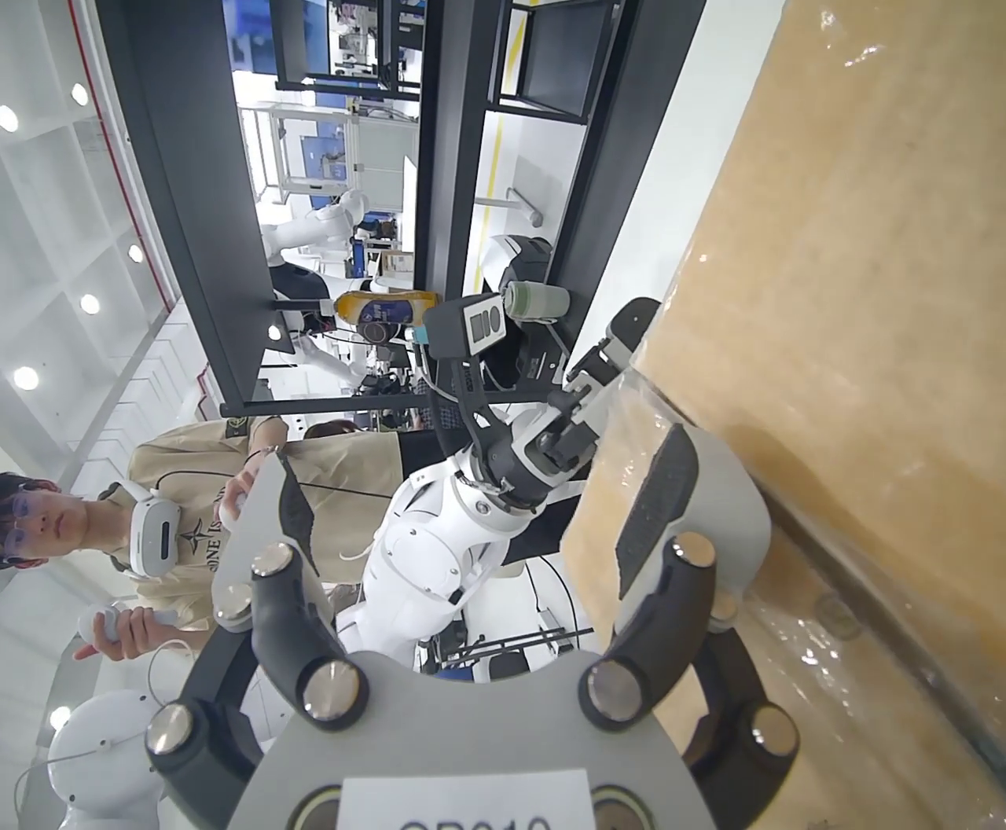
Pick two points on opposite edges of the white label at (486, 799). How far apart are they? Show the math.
Real size ≈ 3.1 cm
Edge pixels: (340, 799), (590, 799)
Size in pixels = 590 - 340 = 250 px
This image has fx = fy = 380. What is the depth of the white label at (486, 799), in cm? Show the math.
Depth = focal length × real size / size in pixels = 380 × 3.1 / 250 = 4.7 cm
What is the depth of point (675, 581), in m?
0.069
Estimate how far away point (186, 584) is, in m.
0.718
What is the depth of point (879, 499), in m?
0.073
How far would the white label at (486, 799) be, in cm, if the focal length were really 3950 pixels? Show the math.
Depth = focal length × real size / size in pixels = 3950 × 3.1 / 250 = 49.0 cm
